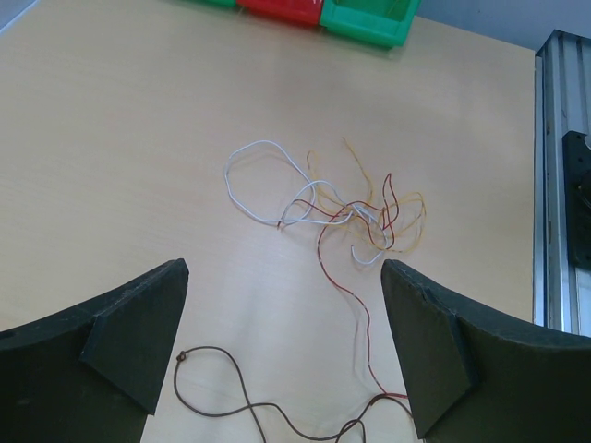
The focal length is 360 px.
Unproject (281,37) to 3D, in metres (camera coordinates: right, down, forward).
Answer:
(-0.024, -0.269, 0.510)

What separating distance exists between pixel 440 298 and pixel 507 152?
439 millimetres

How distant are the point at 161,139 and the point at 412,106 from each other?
319 mm

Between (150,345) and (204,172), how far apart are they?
1.004 feet

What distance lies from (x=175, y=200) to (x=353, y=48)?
33.6 cm

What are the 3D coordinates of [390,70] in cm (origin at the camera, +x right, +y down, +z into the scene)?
(12.8, -21.8, 50.1)

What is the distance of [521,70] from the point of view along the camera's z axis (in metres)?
0.53

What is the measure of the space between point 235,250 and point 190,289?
2.23 inches

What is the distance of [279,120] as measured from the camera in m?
0.44

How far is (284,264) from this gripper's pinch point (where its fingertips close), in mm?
211

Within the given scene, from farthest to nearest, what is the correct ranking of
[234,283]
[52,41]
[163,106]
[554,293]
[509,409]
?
[52,41]
[163,106]
[554,293]
[234,283]
[509,409]

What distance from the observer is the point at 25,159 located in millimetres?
385

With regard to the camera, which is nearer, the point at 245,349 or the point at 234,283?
the point at 245,349

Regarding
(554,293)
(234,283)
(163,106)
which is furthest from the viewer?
(163,106)

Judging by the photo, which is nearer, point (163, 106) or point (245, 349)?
point (245, 349)

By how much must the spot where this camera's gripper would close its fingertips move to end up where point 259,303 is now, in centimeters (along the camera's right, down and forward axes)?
(-3.0, 5.6, 19.0)

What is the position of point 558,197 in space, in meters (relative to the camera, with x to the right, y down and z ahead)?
(0.309, -0.035, 0.424)

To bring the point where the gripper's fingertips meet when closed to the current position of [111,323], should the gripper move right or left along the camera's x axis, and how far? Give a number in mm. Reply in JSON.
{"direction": "left", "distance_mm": 41}

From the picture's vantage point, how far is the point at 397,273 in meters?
0.13

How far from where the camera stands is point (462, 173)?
433mm

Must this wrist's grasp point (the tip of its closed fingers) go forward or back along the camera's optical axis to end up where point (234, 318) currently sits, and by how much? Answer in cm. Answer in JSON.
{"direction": "forward", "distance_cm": 18.1}

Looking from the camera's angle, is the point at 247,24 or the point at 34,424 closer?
the point at 34,424

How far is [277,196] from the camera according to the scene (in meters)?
0.39

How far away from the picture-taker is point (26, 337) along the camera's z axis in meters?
0.07

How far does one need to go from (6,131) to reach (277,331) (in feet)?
1.22

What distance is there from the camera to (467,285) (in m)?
0.37

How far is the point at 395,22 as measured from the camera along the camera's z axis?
479mm
